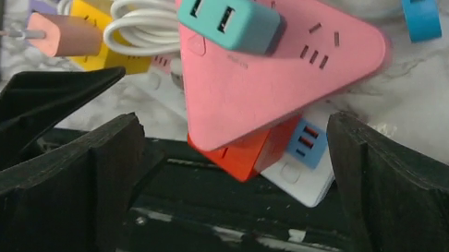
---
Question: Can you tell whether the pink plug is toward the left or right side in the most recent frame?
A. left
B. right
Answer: A.

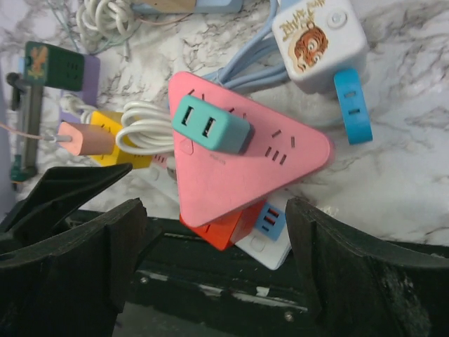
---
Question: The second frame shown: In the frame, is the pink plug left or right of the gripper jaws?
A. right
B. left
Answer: B.

